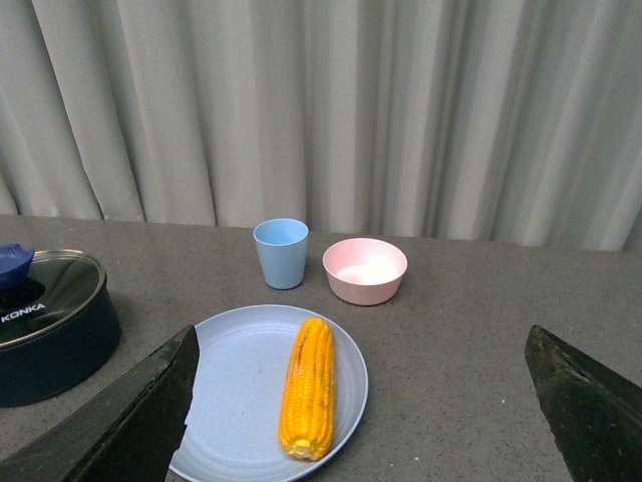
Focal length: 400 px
Prompt: Exercise: find the lateral displacement from the fingertips to the plate @ <231, 441>. No need to be exact.
Response: Just about 92 mm left.

Prompt: Which side of the fingers is the corn @ <306, 422> on, and how far over? No need to be exact.
Response: 21 mm left, approximately.

Prompt: How far forward of the tool tip is the plate @ <231, 441>, along the tool axis? No need to be exact.
Response: It's 152 mm.

Prompt: What is the remaining forward travel for the fingers to reach the corn @ <306, 422>? No need to be exact.
Response: Looks like 143 mm.

